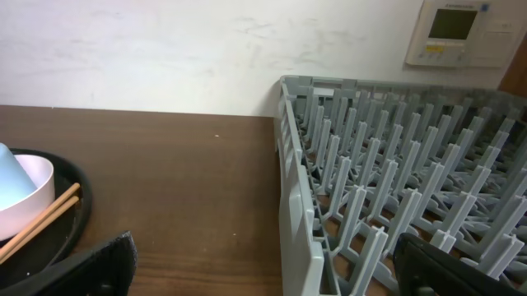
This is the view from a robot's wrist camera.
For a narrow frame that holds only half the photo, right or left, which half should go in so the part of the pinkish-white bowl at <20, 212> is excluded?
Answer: right
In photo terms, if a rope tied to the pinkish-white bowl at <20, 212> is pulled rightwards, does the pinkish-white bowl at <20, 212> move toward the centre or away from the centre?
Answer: toward the centre
